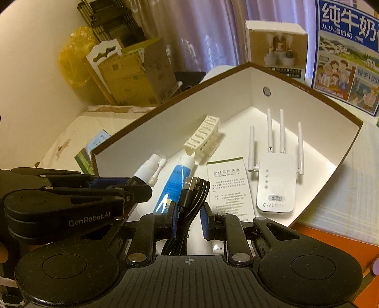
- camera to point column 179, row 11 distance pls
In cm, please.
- 105 cm
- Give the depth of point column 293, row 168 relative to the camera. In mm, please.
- 222 mm
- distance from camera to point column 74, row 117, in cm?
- 124 cm
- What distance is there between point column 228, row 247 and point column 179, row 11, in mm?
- 1609 mm
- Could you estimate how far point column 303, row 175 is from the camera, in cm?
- 26 cm
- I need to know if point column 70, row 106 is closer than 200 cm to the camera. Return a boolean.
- true
